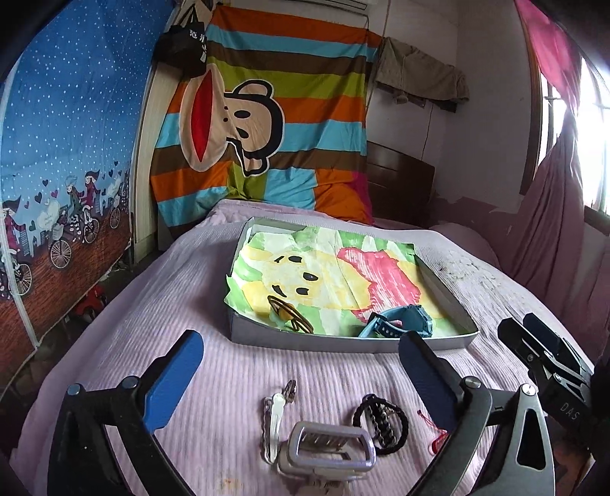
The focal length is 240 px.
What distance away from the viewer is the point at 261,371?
18.3cm

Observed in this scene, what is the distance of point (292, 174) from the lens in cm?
124.4

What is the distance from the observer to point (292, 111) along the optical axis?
125.9 cm

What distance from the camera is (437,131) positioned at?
1436 mm

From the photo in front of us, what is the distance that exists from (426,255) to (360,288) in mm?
251

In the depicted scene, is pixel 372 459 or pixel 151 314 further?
pixel 151 314

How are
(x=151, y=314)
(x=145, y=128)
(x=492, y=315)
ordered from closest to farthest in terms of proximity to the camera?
(x=151, y=314) → (x=492, y=315) → (x=145, y=128)

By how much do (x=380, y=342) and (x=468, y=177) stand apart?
1630mm

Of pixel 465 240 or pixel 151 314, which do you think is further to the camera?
pixel 465 240

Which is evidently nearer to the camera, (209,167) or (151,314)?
(151,314)

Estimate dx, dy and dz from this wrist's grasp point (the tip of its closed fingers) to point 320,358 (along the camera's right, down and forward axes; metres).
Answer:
(0.019, 0.055, 0.083)

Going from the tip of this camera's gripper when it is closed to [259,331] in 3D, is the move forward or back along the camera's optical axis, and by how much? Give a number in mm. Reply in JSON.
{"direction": "forward", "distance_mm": 64}

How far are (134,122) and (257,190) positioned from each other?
73.7 centimetres

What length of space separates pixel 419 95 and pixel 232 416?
6.559ft

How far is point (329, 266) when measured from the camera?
380 millimetres

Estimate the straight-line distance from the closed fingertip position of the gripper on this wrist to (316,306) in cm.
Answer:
15.4

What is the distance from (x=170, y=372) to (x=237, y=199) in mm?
1167

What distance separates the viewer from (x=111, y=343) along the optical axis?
0.483 ft

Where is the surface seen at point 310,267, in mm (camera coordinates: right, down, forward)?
(15, 2, 361)

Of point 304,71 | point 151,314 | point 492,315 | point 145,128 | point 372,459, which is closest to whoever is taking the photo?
point 372,459

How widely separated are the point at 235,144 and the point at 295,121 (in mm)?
427

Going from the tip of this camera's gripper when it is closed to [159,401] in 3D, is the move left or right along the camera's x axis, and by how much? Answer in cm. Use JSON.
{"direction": "left", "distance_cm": 4.9}

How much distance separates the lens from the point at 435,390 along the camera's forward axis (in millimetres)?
67

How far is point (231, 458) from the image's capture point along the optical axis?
0.107 metres

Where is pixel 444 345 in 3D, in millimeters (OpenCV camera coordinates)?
(184, 102, 249)

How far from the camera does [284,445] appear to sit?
129 millimetres

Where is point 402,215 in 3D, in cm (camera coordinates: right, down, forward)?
(78.5, -39.1, 167.1)
